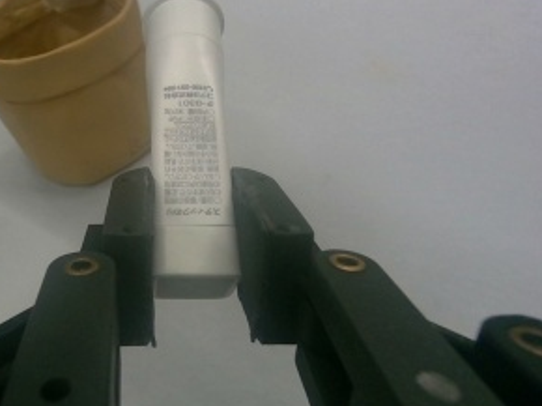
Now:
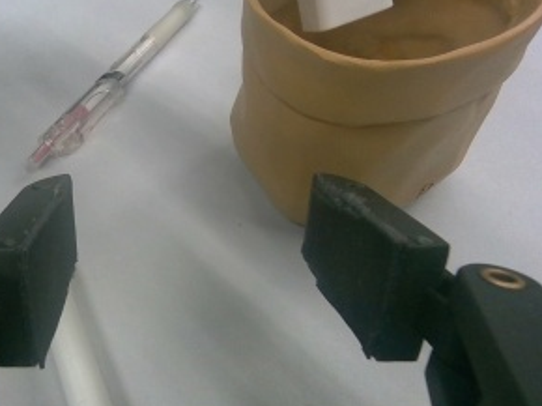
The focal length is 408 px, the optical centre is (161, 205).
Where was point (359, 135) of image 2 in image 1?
[44, 109]
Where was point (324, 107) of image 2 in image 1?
[13, 94]
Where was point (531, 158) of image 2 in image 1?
[227, 116]
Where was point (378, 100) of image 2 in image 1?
[35, 83]
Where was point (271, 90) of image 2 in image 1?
out of view
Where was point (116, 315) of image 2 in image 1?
out of view
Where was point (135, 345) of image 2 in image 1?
out of view
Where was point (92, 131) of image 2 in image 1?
out of view
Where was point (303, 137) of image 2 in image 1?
[19, 117]
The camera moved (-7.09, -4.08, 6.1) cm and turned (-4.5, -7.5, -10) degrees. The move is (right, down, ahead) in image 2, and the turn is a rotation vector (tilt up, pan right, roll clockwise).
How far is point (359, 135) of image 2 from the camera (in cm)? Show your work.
In image 1: (44, 109)
Lens distortion: small
With the camera's turn undone = (44, 109) rotated by (4.5, 7.5, 10) degrees = (119, 63)
Disparity in x = 119 - 359 = -240 px
Pixels from centre = 119 - 161 = -42 px
Depth = (focal length * move right - pixels from centre * move ahead) / disparity = (408 * (-7.09) - (-42) * 6.1) / (-240) = (-2892.72 - (-256.2)) / (-240) = -2636.52 / (-240) = 11.0 cm
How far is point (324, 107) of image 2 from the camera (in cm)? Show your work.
In image 1: (13, 94)
Lens distortion: small
With the camera's turn undone = (13, 94) rotated by (4.5, 7.5, 10) degrees = (91, 44)
Disparity in x = 91 - 324 = -233 px
Pixels from centre = 91 - 161 = -70 px
Depth = (focal length * move right - pixels from centre * move ahead) / disparity = (408 * (-7.09) - (-70) * 6.1) / (-233) = (-2892.72 - (-427)) / (-233) = -2465.72 / (-233) = 10.6 cm
